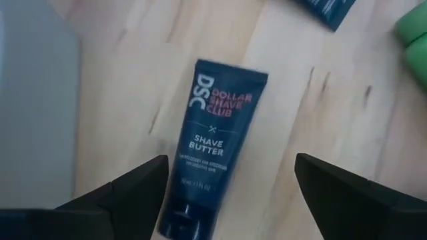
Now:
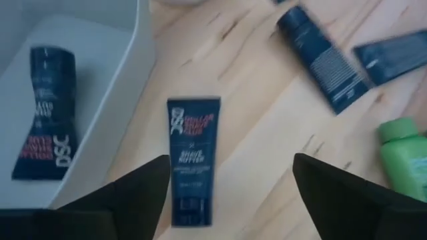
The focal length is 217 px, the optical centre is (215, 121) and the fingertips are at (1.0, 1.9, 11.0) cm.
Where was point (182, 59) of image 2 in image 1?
[114, 33]
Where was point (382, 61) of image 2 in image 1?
out of view
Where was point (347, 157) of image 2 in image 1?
[364, 83]
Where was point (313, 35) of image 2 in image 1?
out of view
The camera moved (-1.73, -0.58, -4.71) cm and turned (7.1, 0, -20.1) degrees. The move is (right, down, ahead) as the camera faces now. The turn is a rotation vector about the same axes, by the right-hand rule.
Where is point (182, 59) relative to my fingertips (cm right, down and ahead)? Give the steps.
Same point in image 1: (114, 33)
Lens distortion: small
With the camera's turn undone = (114, 33) rotated by (-7.1, 0, 20.1) degrees = (149, 35)
Shift in x = 149 - 182 = -33 px
Pixels from centre = 149 - 215 = -66 px
Depth = (focal length × move right - pixels from centre × move ahead) / shift = (217 × (-1.73) - (-66) × (-4.71)) / (-33) = (-375.41 - 310.86) / (-33) = -686.27 / (-33) = 20.8 cm
Right of the camera = (x - centre x) × depth / focal length = (182 - 215) × 20.8 / 217 = -3.2 cm
Down from the camera = (y - centre y) × depth / focal length = (59 - 121) × 20.8 / 217 = -5.9 cm
From the fingertips = (right, down, depth) - fingertips = (-3.2, -5.9, 20.8) - (1.0, 1.9, 11.0) = (-4.2, -7.8, 9.8) cm
Would closing now pinch that exact spot? no
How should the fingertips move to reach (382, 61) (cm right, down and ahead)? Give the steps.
Same point in image 1: out of view, so can't triangulate
Depth by eye ≈ 20.1 cm
Right of the camera ≈ 15.7 cm
Down from the camera ≈ -5.7 cm
From the fingertips = (right, down, depth) - fingertips = (15.7, -5.7, 20.1) - (1.0, 1.9, 11.0) = (14.7, -7.6, 9.1) cm
Would closing now pinch that exact spot? no
